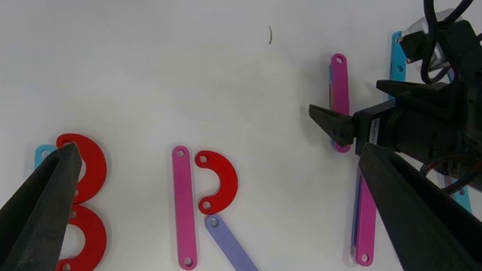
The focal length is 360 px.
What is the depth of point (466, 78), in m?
0.26
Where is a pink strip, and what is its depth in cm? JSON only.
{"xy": [180, 152], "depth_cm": 38.8}
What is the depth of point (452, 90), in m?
0.29
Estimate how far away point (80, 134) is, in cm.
37.5
